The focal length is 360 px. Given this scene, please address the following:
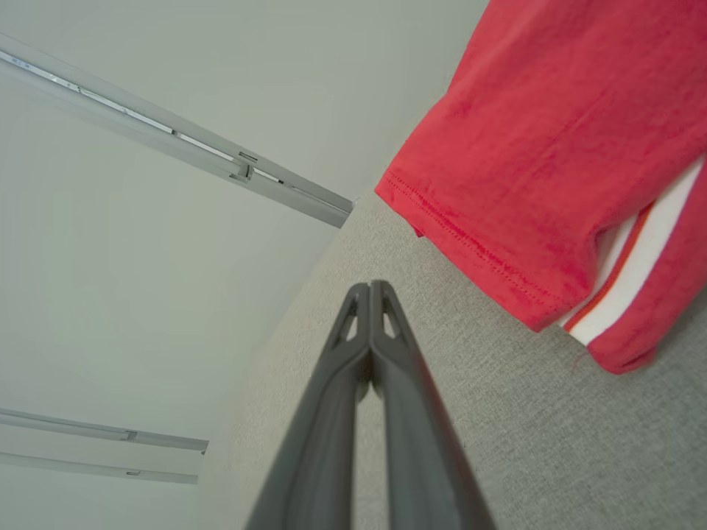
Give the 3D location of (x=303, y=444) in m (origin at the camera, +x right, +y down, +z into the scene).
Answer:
(-0.009, 0.031, 0.062)

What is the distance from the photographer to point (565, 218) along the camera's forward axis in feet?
0.472

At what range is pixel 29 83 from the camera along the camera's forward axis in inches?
20.67

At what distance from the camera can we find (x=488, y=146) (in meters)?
0.173

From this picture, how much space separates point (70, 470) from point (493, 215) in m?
1.285

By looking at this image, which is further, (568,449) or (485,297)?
(485,297)

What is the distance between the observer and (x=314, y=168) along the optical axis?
2.472 ft

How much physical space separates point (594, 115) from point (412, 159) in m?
0.100

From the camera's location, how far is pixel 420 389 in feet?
0.228

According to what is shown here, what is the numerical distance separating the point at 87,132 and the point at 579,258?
71.7cm

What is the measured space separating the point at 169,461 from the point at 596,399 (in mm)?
1245

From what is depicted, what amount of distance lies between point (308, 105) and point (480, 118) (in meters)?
0.570

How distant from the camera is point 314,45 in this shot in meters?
0.617

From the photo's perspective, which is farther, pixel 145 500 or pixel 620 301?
pixel 145 500

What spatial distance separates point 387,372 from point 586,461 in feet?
0.436

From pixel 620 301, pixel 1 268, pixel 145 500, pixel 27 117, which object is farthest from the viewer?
pixel 145 500

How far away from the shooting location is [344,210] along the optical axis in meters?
0.809

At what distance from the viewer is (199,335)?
85.0 centimetres

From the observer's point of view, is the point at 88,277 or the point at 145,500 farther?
the point at 145,500

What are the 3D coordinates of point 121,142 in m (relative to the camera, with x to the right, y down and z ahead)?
(-0.392, -0.207, 0.603)

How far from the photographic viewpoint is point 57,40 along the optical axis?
0.545 metres

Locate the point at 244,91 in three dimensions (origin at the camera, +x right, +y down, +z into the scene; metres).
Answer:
(-0.198, -0.314, 0.649)

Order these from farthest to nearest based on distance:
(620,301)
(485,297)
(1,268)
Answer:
(1,268), (485,297), (620,301)
